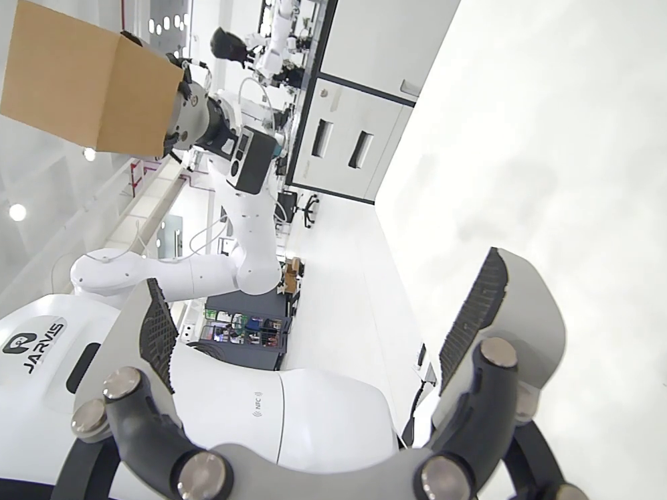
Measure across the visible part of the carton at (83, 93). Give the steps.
True size ≈ 8.2 cm
Edge pixels: (66, 140), (107, 30)
Apparent size = √((107 − 66)² + (140 − 30)²) = 117 px
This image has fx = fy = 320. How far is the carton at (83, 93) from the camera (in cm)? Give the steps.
Depth = focal length × true size / apparent size = 320 × 8.2 / 117 = 22.4 cm
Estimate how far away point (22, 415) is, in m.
0.318
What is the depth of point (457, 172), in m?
0.500
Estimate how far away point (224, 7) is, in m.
5.935
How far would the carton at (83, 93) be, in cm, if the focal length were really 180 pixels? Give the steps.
Depth = focal length × true size / apparent size = 180 × 8.2 / 117 = 12.6 cm
